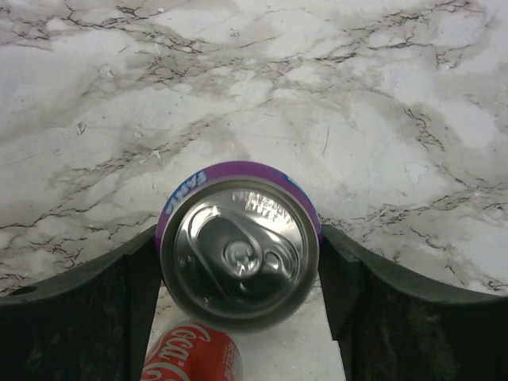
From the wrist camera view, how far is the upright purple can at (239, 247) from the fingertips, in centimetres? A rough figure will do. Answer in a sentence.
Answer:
Right now, the upright purple can at (239, 247) is 3 centimetres from the gripper tips.
